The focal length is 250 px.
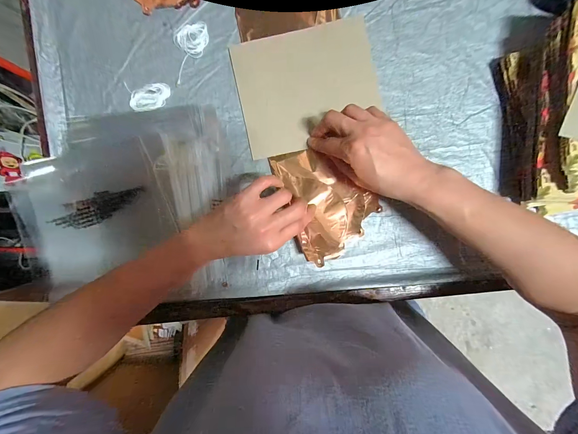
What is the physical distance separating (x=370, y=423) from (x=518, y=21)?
51.2 centimetres

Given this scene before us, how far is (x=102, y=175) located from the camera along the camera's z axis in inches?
13.99

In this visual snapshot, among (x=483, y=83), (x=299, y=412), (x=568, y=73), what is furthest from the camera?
(x=483, y=83)

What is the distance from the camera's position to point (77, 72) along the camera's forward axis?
37.5 centimetres

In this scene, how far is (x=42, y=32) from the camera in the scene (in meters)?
0.372

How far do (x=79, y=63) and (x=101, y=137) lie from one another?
121mm

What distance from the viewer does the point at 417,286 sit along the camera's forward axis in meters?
0.343

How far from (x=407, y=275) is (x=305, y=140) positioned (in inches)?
9.33

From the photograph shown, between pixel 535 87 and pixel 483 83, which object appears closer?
pixel 535 87

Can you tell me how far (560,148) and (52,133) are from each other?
65.9cm

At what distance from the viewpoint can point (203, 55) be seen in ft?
1.206

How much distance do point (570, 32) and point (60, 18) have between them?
2.182 feet

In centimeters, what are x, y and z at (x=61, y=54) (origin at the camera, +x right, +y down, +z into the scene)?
(-33.8, -24.2, 37.5)

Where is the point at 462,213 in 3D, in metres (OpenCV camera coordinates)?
(0.179, -0.003, 0.261)

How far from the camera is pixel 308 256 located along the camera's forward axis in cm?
33.6

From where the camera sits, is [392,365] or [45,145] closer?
[392,365]

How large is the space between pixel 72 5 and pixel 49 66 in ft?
0.321

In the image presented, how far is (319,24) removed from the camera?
35.8 centimetres

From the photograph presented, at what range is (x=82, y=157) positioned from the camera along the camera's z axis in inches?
14.21

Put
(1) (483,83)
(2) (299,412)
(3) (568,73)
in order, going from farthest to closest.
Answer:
(1) (483,83), (3) (568,73), (2) (299,412)

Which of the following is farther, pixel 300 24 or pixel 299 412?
pixel 300 24

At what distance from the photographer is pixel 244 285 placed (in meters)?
0.367

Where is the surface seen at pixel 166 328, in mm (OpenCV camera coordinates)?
(-460, 418, 946)
